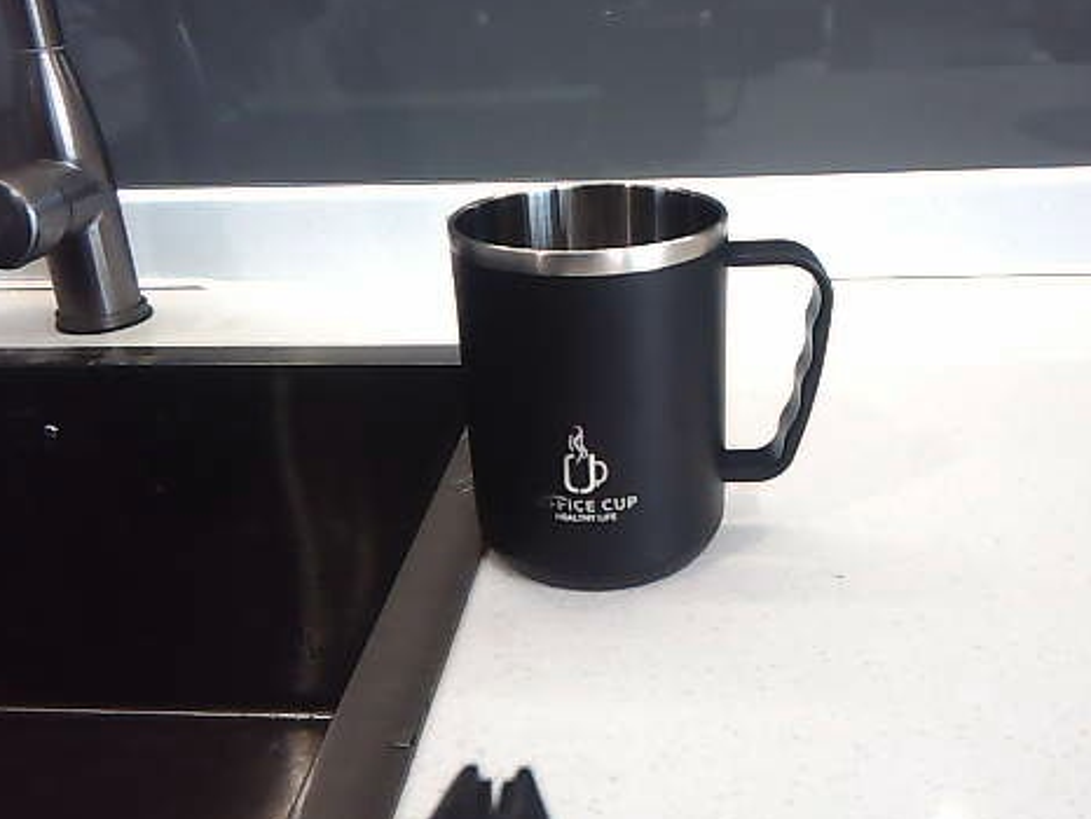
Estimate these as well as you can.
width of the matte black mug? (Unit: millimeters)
111 mm.
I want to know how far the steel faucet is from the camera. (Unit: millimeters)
533 mm.
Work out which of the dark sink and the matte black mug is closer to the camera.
The matte black mug.
